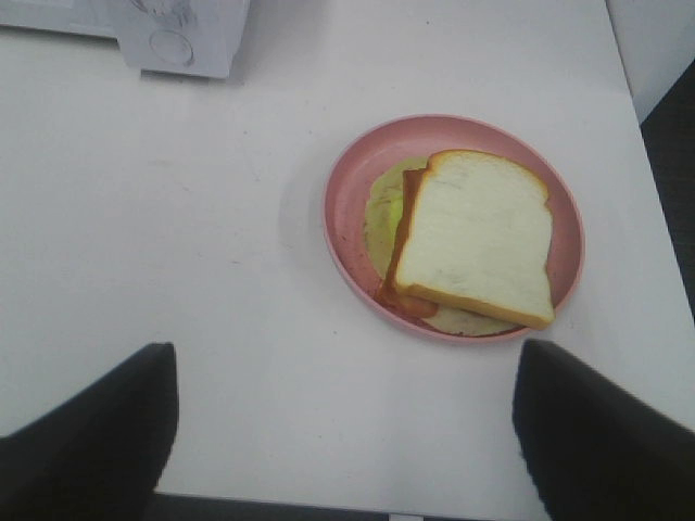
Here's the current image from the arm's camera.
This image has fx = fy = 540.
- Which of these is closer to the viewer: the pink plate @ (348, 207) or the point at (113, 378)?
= point at (113, 378)
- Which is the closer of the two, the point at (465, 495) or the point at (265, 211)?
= point at (465, 495)
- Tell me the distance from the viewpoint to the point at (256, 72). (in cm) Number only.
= 53.2
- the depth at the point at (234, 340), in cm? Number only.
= 39.5
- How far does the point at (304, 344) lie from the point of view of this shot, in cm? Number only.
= 39.7
